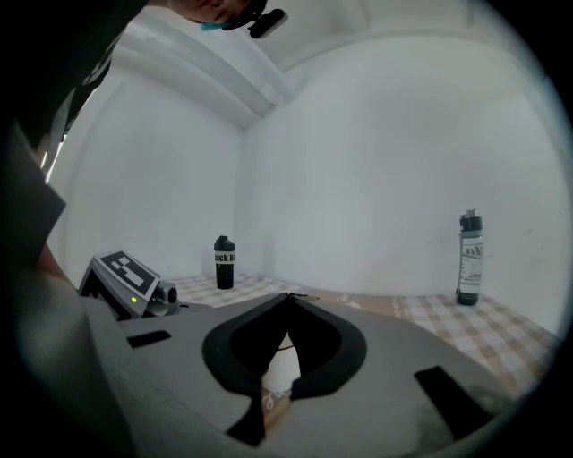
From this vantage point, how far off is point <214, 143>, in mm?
779 mm
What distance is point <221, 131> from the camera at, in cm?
81.8 cm
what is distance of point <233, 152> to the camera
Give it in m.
0.906 m
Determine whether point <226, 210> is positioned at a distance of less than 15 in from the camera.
nope
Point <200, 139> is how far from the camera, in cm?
69.2 cm
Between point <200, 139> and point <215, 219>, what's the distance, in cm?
54.2 cm
